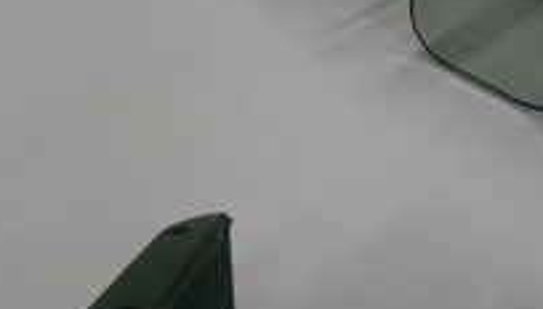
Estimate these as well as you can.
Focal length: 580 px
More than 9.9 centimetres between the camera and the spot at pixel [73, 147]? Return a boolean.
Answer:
True
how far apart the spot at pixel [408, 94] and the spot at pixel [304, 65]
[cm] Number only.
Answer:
3.3
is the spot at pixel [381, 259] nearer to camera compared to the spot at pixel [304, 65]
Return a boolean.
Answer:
True
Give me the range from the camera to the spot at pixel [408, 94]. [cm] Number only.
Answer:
16.7
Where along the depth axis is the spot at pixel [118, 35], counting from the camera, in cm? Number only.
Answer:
19.5
